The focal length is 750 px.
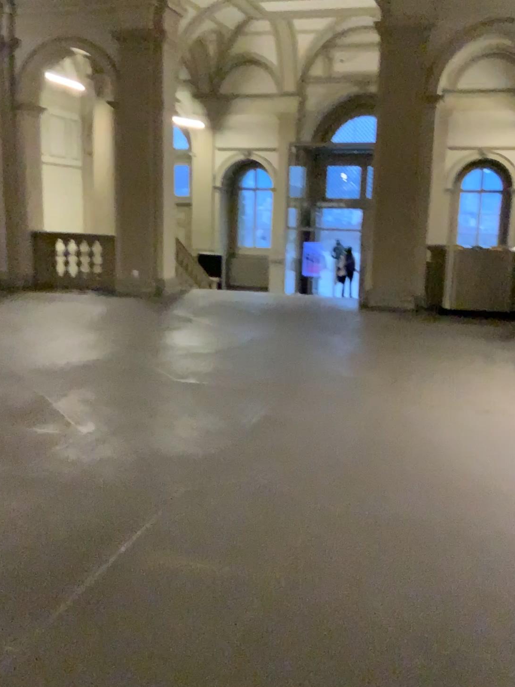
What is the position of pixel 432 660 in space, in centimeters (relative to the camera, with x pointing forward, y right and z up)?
(264, 61, -111)

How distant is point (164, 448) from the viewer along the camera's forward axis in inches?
188

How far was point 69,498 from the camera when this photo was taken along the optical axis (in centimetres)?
395

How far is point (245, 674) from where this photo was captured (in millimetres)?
2521

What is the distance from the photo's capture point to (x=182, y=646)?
2.67 meters

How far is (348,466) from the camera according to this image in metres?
4.56

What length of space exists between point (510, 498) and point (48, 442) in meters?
2.81

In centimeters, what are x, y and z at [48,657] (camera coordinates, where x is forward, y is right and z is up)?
(257, -72, -108)

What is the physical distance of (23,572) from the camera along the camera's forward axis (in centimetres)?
315

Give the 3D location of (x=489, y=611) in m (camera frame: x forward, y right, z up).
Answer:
(2.98, 0.91, -1.06)

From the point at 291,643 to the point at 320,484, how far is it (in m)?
1.60

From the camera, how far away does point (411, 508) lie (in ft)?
13.0

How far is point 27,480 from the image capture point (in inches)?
164

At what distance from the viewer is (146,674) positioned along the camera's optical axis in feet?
8.20

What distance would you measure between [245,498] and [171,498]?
396 millimetres
